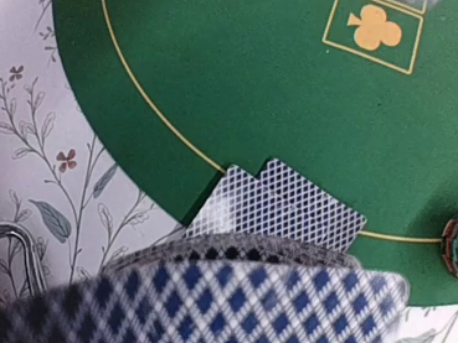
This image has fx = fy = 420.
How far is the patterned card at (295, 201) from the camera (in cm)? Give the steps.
True size ≈ 5.9 cm
Edges: (259, 177), (353, 240)
Size in pixels = sqrt((353 - 259)^2 + (240 - 177)^2) = 113 px
Depth = focal length * true size / size in pixels = 420 * 5.9 / 113 = 21.9 cm
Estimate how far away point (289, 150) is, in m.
0.23
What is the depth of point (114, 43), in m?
0.24
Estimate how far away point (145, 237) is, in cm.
22.8
